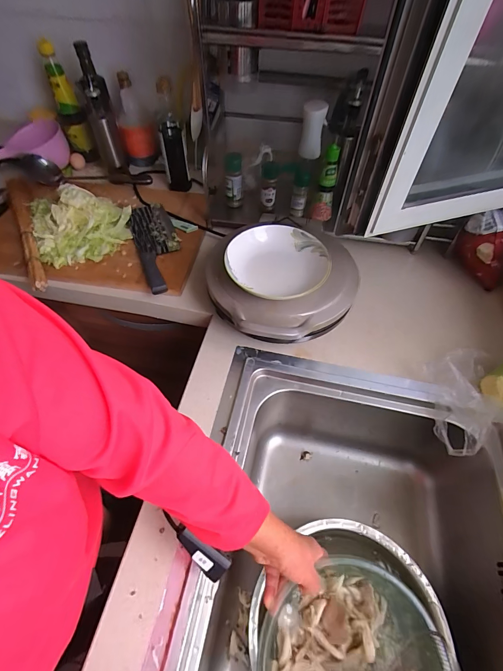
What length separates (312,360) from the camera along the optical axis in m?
0.60

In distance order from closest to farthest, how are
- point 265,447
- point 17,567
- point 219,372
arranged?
1. point 17,567
2. point 219,372
3. point 265,447

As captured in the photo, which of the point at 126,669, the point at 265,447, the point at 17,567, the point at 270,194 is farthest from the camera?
the point at 270,194

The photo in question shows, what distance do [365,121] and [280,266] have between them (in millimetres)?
243

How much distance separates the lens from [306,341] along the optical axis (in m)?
0.58

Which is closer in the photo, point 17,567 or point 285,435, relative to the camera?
point 17,567

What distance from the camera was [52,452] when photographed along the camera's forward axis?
0.21 m

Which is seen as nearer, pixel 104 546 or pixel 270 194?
pixel 104 546

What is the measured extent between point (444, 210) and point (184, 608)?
0.65m

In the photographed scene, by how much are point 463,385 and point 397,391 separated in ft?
0.32

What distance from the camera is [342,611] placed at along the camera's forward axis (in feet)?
1.40

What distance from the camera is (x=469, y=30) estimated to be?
327mm

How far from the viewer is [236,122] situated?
828 mm

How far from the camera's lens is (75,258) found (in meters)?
0.70

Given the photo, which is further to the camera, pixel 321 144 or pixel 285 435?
pixel 321 144

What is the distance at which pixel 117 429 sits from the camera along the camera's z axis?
248 millimetres

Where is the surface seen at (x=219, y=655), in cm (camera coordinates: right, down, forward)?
(-5.0, 50.1, 50.9)

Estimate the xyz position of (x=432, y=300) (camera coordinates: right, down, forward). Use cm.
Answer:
(38.8, -7.5, 69.8)

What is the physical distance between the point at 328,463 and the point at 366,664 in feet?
1.01

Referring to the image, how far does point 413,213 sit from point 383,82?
0.572 ft

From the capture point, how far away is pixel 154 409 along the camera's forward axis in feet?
0.90

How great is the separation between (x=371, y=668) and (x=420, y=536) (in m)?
0.27

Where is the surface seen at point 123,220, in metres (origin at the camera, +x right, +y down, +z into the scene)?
(-0.307, -0.275, 0.778)
